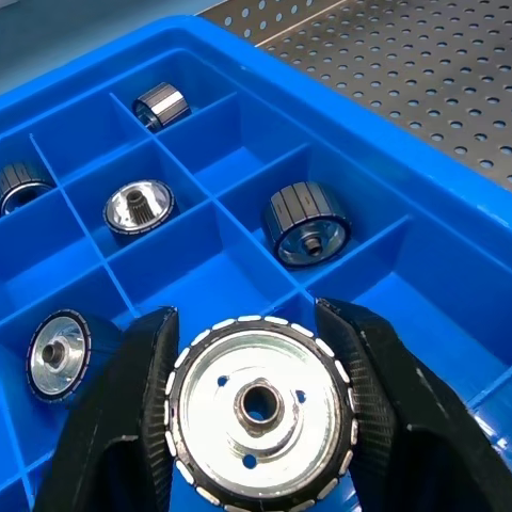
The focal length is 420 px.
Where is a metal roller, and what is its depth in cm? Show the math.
Position in the image: (260, 406)
Edges: (165, 411), (353, 415)
Apparent size = sqrt((353 - 165)**2 + (415 - 411)**2) = 188 px
Actual size ~ 3.6 cm
Distance from the camera = focal length * actual size / apparent size = 420 * 3.6 / 188 = 8.0 cm
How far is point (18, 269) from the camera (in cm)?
20.8
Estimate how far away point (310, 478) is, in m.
0.075
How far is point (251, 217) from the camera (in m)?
0.192
